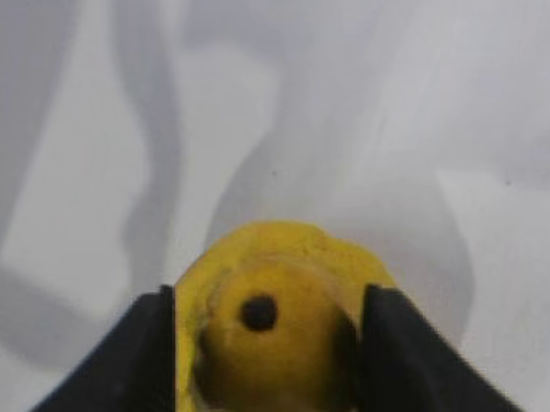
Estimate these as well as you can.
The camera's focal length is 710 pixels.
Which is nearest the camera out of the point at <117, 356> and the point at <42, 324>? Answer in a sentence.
Comparing how far the point at <117, 356> and the point at <42, 324> are from the camera, the nearer is the point at <117, 356>.
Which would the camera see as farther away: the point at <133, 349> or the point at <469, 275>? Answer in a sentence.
Seen from the camera, of the point at <133, 349> and the point at <469, 275> the further one is the point at <469, 275>.
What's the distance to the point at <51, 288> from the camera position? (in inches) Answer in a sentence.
The point at <51, 288> lies at roughly 8.3 in from the camera.
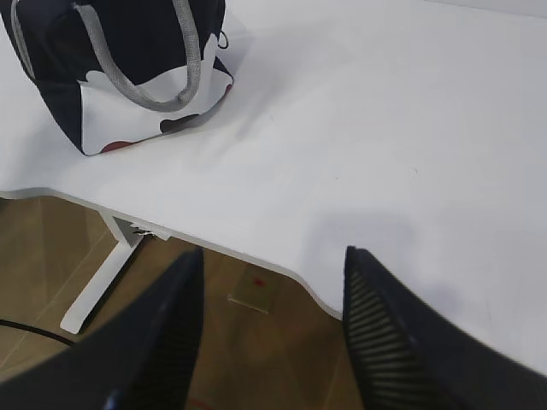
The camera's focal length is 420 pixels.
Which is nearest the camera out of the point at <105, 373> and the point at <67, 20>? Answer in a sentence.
Comparing how far the point at <105, 373> and the point at <67, 20> are from the camera, the nearer is the point at <105, 373>.
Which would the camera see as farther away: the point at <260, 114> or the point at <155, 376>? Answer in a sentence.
Seen from the camera, of the point at <260, 114> and the point at <155, 376> the further one is the point at <260, 114>.
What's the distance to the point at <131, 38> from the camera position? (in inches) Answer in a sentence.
The point at <131, 38> lies at roughly 17.7 in from the camera.
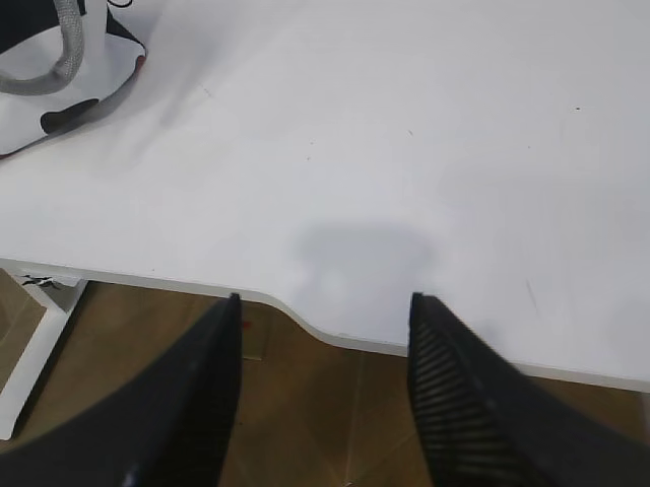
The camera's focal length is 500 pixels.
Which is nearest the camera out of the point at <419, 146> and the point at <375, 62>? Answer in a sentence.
Comparing how far the point at <419, 146> and the point at <375, 62> are from the camera, the nearer is the point at <419, 146>.
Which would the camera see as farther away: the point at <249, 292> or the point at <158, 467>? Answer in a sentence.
Seen from the camera, of the point at <249, 292> and the point at <158, 467> the further one is the point at <249, 292>.
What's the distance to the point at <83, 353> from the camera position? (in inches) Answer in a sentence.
The point at <83, 353> lies at roughly 48.2 in from the camera.
